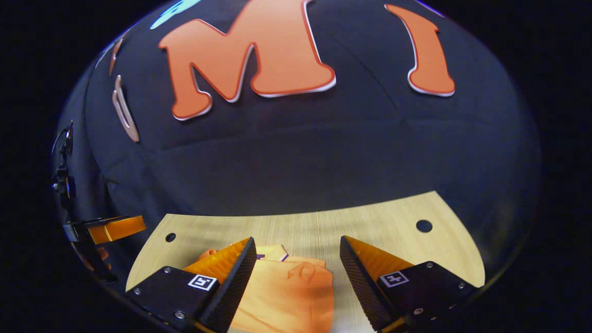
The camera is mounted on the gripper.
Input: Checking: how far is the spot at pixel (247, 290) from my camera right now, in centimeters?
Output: Its depth is about 25.3 centimeters.
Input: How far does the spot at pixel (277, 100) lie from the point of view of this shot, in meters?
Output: 0.277 meters.
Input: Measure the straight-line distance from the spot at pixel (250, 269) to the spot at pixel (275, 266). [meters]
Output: Approximately 0.265 meters.
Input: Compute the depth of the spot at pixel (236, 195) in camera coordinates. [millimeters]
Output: Maybe 439 millimeters.
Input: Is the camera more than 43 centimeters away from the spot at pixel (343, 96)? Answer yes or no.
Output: no
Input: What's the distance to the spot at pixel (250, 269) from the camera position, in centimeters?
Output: Looks like 10.9 centimeters.
